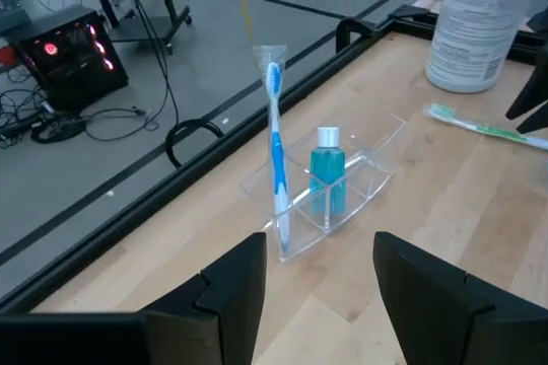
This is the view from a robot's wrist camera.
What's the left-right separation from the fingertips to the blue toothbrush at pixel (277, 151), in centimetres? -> left by 2.1
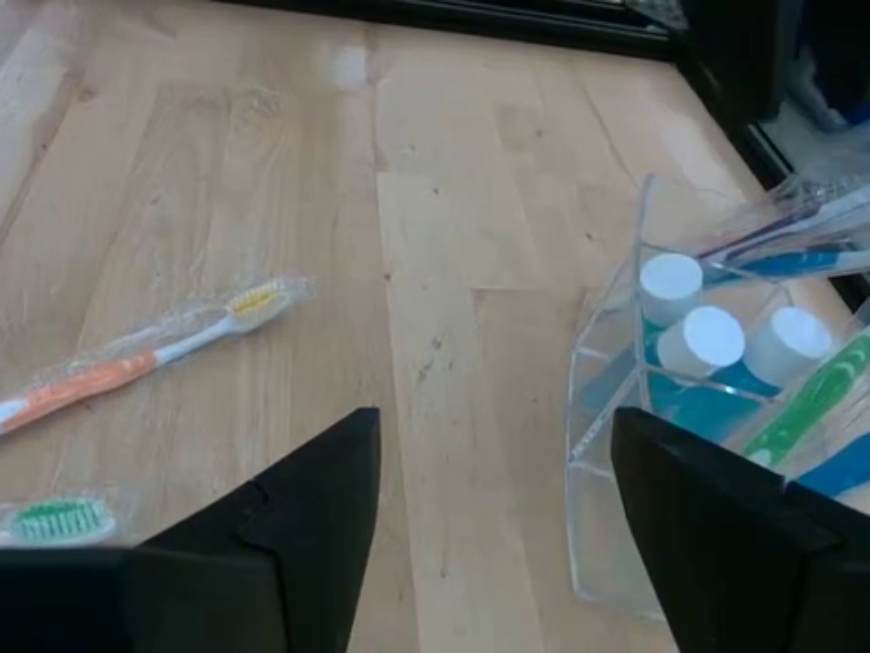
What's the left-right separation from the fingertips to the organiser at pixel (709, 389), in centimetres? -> right by 8.9
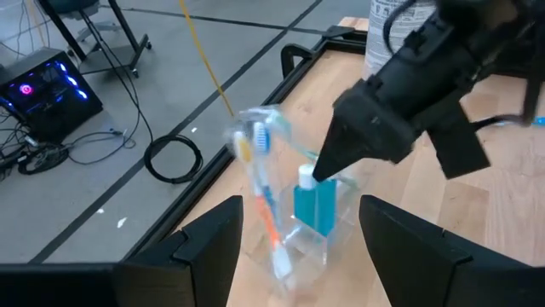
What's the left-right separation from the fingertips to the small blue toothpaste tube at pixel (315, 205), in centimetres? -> right by 3.1
